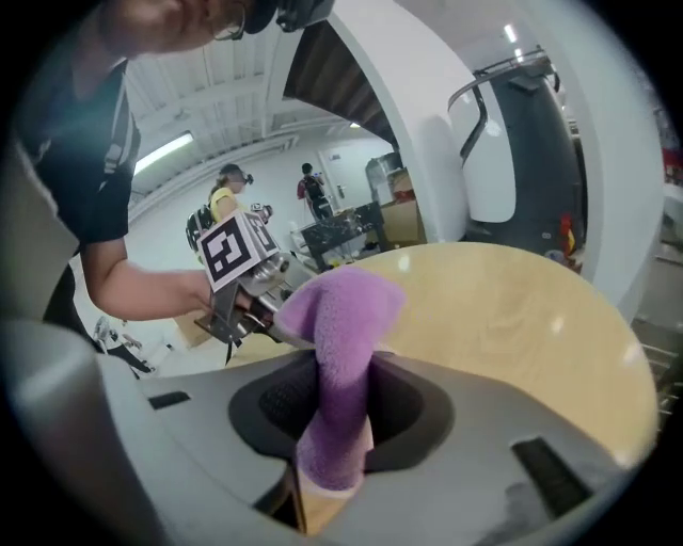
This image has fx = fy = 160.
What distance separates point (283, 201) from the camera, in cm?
225.4 cm.
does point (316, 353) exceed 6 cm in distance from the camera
Yes.
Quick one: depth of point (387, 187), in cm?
124.8 cm.
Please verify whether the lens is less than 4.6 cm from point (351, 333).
No.
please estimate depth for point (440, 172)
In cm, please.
73.8 cm.
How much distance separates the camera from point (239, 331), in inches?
6.9 in.
